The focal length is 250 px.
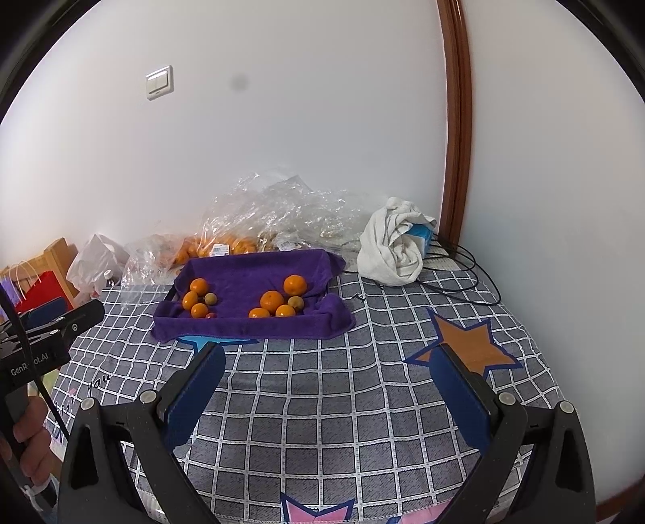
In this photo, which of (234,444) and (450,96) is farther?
(450,96)

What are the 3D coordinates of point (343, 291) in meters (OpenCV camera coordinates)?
(0.030, 0.032, 0.472)

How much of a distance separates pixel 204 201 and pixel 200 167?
10.0 centimetres

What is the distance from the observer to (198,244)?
61.7cm

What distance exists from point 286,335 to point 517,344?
0.40 m

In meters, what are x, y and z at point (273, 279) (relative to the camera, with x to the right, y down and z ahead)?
(-0.113, 0.010, 0.511)

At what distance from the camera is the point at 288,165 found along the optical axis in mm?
593

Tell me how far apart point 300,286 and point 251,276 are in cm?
14.2

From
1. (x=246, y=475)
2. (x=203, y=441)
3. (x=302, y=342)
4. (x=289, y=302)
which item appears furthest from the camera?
(x=289, y=302)

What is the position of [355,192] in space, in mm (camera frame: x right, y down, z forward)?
(75, -221, 640)

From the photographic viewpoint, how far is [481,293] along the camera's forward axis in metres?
0.46

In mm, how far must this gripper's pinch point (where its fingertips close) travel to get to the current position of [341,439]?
192

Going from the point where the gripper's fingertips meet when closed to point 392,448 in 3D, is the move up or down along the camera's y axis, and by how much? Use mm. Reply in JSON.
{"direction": "down", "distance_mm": 162}

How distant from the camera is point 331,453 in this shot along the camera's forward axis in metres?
0.23

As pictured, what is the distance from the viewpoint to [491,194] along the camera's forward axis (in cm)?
48.5

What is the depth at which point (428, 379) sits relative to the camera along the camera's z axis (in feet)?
0.98

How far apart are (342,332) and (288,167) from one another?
17.42 inches

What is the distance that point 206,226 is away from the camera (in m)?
0.60

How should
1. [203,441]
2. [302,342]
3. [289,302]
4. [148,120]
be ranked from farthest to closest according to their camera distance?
[148,120] → [289,302] → [302,342] → [203,441]

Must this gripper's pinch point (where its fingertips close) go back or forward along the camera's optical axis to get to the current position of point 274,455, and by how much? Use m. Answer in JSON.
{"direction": "forward", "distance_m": 0.097}

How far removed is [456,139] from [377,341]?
1.851 ft

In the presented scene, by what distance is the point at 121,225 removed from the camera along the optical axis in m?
0.61

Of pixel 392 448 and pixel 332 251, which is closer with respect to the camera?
pixel 392 448

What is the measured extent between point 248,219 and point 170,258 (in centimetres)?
23.1

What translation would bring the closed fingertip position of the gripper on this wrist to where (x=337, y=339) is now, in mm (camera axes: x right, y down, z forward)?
(14, 65, 252)

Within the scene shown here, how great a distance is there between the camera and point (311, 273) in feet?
1.68
